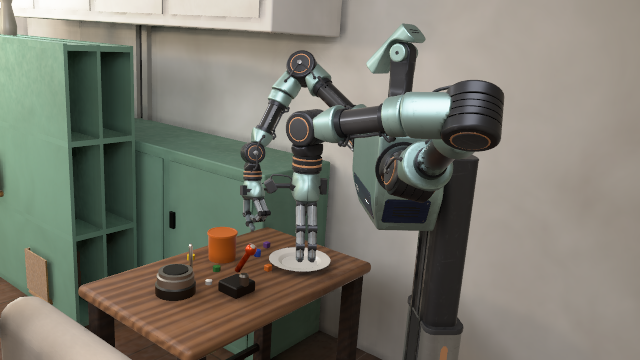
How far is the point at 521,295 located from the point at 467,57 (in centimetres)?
111.2

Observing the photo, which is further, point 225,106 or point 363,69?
point 225,106

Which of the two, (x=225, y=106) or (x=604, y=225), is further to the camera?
(x=225, y=106)

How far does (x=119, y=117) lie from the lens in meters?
3.228

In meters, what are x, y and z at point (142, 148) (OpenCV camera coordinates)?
(-1.050, -0.186, 3.253)

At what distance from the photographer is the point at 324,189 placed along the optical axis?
1.100 meters

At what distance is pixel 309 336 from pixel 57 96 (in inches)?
75.93

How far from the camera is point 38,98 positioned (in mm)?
3013

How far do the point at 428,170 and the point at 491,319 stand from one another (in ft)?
5.844

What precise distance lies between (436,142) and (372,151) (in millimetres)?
377

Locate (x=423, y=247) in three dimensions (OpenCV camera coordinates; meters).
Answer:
(0.288, 0.188, 1.531)

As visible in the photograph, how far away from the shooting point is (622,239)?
2213mm

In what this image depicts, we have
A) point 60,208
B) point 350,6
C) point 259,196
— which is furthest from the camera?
point 60,208

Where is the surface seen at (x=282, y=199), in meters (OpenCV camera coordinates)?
(-0.191, 0.099, 2.795)

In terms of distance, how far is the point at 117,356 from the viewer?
1698 mm

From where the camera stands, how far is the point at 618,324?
2.272 m

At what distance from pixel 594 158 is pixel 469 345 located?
1.092m

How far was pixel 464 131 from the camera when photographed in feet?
2.855

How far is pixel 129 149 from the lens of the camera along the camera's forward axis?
3215 millimetres

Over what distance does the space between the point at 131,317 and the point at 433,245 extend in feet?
3.365

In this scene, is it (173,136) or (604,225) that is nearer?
(604,225)

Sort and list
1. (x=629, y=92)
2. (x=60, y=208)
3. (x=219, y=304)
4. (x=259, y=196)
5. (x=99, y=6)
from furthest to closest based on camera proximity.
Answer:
(x=99, y=6) → (x=60, y=208) → (x=629, y=92) → (x=219, y=304) → (x=259, y=196)

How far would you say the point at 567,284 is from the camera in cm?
237.5
